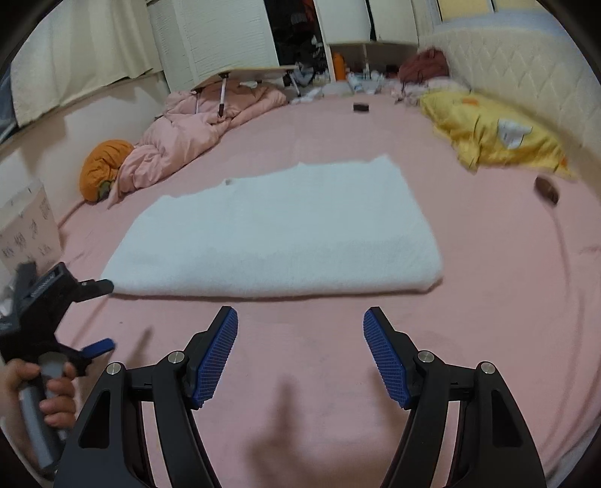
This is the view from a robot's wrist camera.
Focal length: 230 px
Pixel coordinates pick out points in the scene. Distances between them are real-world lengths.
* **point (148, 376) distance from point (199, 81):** 75.9 in
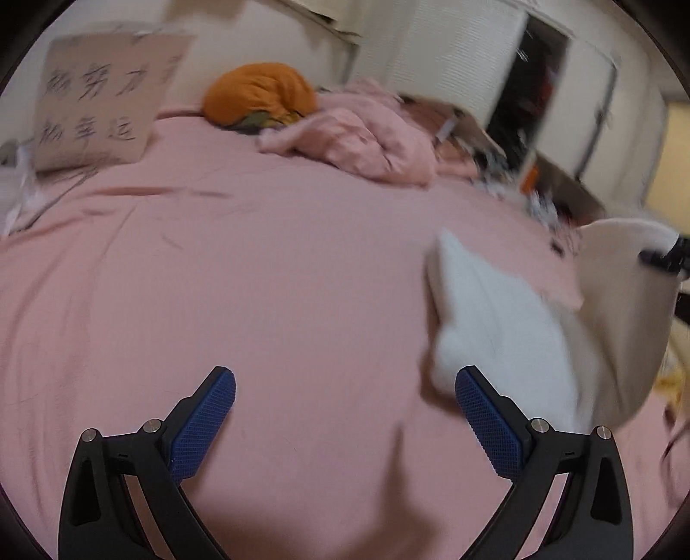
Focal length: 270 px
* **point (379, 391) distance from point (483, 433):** 3.2 in
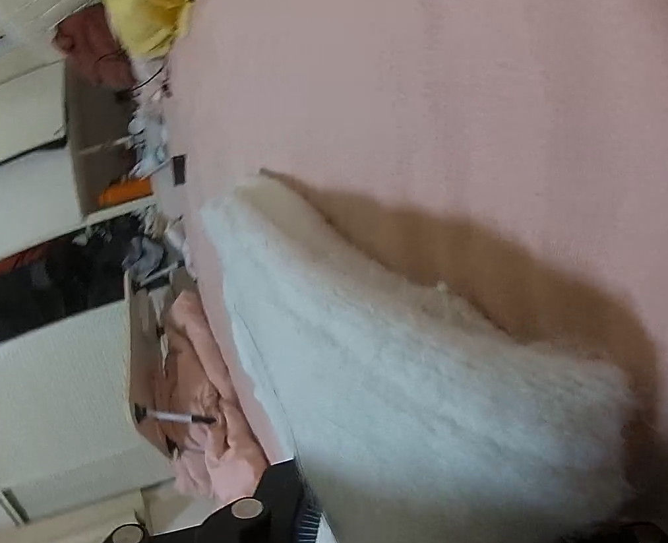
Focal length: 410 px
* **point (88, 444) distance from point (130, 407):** 34.2 in
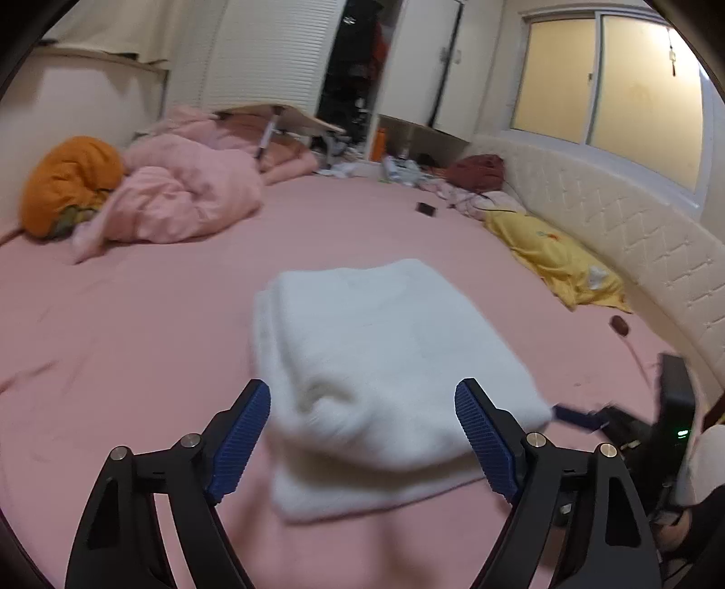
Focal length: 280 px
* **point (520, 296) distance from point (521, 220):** 18.5 in
